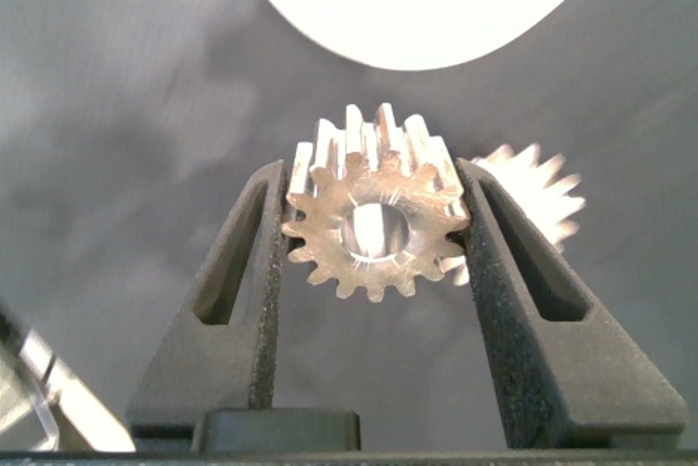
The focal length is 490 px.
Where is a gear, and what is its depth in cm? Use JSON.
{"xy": [374, 191], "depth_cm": 10.1}
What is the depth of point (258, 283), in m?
0.082
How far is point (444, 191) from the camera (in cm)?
10.1
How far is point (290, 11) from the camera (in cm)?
17.5
